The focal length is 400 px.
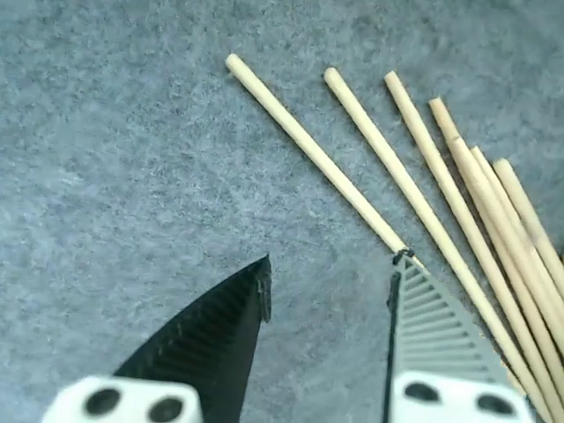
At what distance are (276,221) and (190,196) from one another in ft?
0.122

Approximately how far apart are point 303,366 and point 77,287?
0.106 m

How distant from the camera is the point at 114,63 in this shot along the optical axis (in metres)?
0.157

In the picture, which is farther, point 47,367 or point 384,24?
point 47,367

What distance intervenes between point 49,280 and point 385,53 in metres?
0.169

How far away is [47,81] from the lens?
15.8 cm

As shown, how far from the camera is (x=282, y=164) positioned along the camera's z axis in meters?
0.163

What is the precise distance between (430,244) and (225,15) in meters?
0.124

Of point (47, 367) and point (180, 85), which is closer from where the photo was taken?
point (180, 85)

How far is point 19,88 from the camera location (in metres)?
0.159

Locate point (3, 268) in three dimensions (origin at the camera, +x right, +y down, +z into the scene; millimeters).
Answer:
(-121, 25, 173)

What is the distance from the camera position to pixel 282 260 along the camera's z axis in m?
0.171

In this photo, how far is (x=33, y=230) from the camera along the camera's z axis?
0.170m

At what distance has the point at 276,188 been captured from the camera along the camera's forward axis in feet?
0.542

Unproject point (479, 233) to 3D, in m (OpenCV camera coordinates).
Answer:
(0.082, 0.010, 0.166)

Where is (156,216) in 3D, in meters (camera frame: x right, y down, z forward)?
(-0.053, 0.003, 0.168)

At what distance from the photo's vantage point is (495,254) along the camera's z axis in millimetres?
172

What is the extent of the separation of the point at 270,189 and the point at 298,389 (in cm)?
9.3

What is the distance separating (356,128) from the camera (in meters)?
0.161

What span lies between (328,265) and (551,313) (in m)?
0.098
